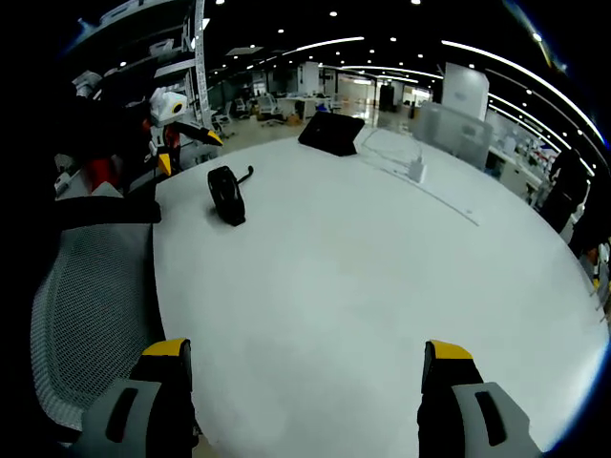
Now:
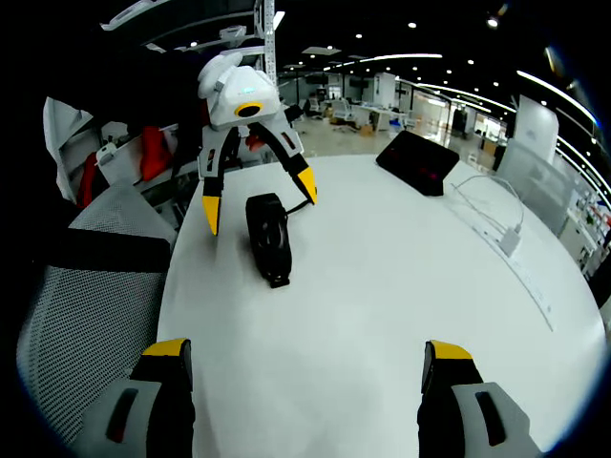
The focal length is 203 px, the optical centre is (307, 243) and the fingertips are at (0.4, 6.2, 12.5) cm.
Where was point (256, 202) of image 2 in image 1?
[214, 173]
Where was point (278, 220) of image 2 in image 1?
[232, 180]
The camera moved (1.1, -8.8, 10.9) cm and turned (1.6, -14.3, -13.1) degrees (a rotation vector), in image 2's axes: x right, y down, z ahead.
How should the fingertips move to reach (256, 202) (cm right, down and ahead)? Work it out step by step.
Same point in image 1: (214, 173)
Lens distortion: too large to triangulate
Depth by eye ≈ 22.7 cm
Right of the camera ≈ -5.9 cm
Down from the camera ≈ -4.7 cm
From the fingertips = (right, down, depth) − fingertips = (-5.9, -4.7, 22.7) − (0.4, 6.2, 12.5) = (-6.3, -10.9, 10.2) cm
Between the fingers? no
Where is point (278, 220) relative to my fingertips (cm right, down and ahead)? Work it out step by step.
Same point in image 1: (232, 180)
Lens distortion: too large to triangulate
Depth by eye ≈ 22.4 cm
Right of the camera = (x − centre x) × depth / focal length = (278 − 307) × 22.4 / 203 = -3.2 cm
Down from the camera = (y − centre y) × depth / focal length = (220 − 243) × 22.4 / 203 = -2.5 cm
From the fingertips = (right, down, depth) − fingertips = (-3.2, -2.5, 22.4) − (0.4, 6.2, 12.5) = (-3.6, -8.7, 9.9) cm
Between the fingers? no
